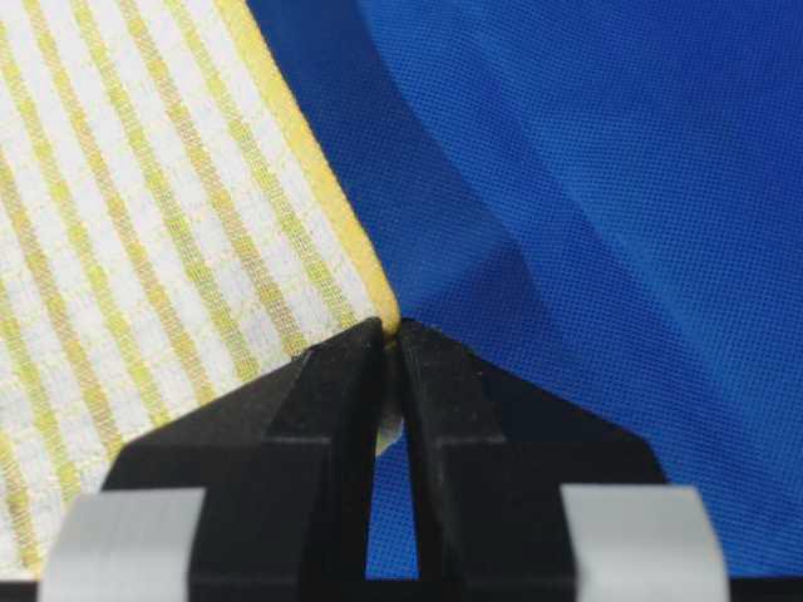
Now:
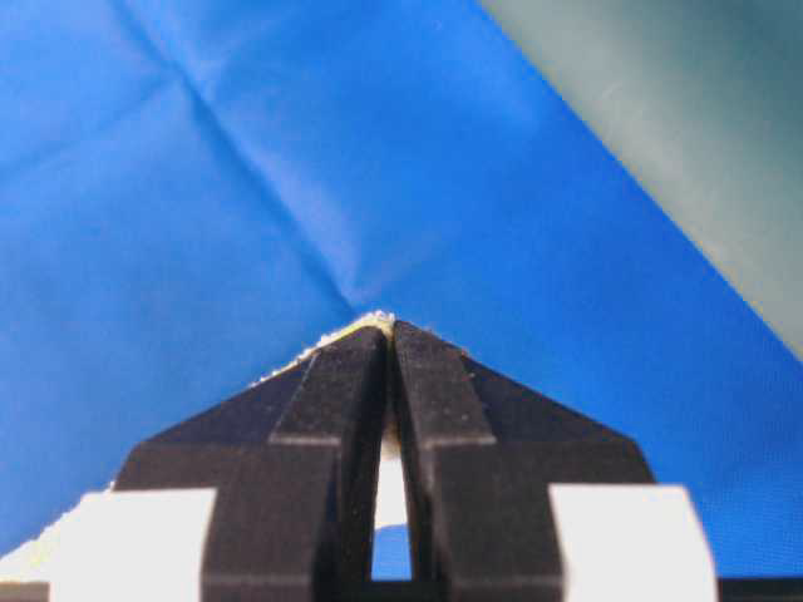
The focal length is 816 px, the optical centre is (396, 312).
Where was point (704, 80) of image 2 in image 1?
out of view
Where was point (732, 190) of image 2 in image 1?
out of view
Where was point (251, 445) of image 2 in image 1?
on the gripper
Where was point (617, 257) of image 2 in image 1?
out of view
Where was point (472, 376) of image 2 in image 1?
on the gripper
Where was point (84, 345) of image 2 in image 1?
out of view
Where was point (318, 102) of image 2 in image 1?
out of view
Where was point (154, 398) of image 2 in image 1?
out of view
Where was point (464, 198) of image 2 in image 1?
out of view
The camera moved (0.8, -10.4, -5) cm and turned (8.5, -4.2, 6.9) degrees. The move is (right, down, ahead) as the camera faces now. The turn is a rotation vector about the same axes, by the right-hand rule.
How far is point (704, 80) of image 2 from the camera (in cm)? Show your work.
Match in image 1: out of view, so can't triangulate
Depth by eye ≈ 32.6 cm
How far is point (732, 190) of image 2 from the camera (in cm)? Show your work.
Match in image 1: out of view, so can't triangulate
Depth by eye ≈ 31.2 cm
